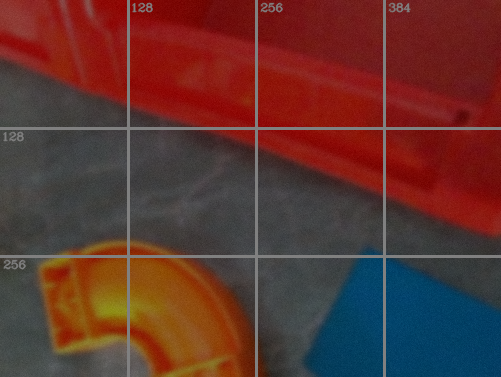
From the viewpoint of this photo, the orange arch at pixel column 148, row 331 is 17.2 cm away.
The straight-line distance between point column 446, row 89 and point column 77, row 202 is 13.0 cm.
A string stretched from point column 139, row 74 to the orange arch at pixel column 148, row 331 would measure 7.9 cm.
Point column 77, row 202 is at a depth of 20.7 cm.
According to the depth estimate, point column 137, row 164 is 19.9 cm from the camera.
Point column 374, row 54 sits 17.0 cm from the camera.
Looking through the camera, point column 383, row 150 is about 12.8 cm away.
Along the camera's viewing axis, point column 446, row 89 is 16.0 cm out.
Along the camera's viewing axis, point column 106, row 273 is 18.1 cm out.
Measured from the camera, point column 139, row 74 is 15.8 cm away.
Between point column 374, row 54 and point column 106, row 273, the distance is 10.6 cm.
